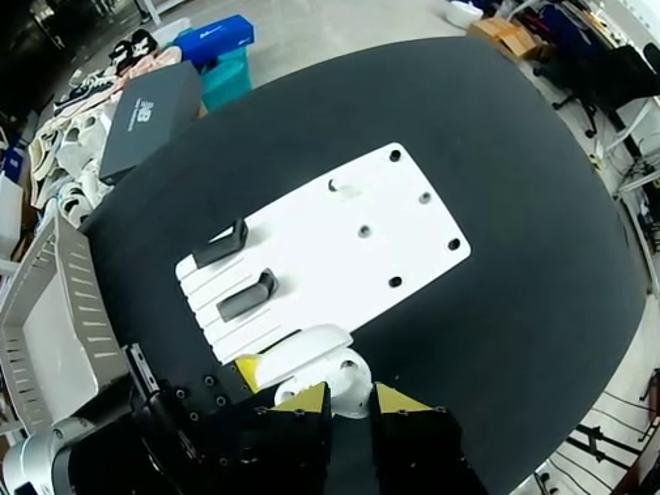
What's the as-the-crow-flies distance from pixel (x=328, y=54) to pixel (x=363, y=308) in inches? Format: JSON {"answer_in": 63.3}
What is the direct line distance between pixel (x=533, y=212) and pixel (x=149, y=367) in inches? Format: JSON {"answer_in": 17.5}
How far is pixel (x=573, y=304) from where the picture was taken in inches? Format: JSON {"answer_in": 10.9}
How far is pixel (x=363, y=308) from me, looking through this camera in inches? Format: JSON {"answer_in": 10.6}
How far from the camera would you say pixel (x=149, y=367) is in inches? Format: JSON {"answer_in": 5.1}
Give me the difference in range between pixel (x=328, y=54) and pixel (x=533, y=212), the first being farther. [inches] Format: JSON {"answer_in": 40.5}
